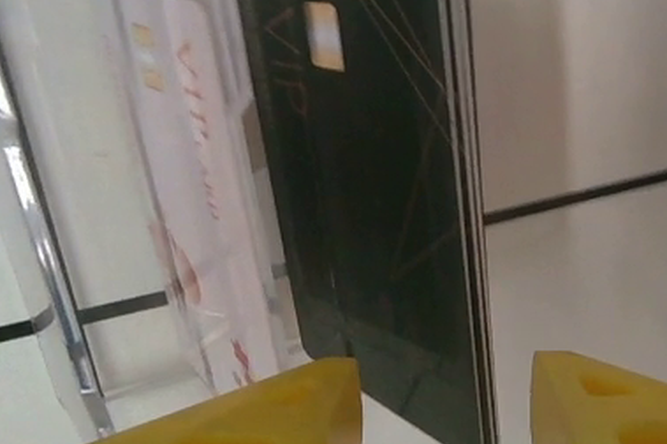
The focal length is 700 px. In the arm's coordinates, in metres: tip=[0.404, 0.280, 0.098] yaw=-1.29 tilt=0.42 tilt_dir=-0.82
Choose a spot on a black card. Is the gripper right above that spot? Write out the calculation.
Black card: pixel (370, 178)
Spot straight below the gripper: (374, 281)
Error right in the image ≈ 0.000 m
Error up in the image ≈ 0.019 m
Image right, in the arm's axes = (cos(yaw), sin(yaw)) = (cos(-1.29), sin(-1.29)) = (0.277, -0.961)
Image up, in the arm's axes = (-sin(yaw), cos(yaw)) = (0.961, 0.277)
Move = error right · image right + error up · image up = 0.000 · (0.277, -0.961) + 0.019 · (0.961, 0.277) = (0.018, 0.005) m
New position = tip + move = (0.404, 0.280) + (0.018, 0.005) = (0.422, 0.285) m
Length of the move = √(0.018² + 0.005²) = 0.019 m
Lined up (within 0.02 m)? 0.019 < 0.02, so yes
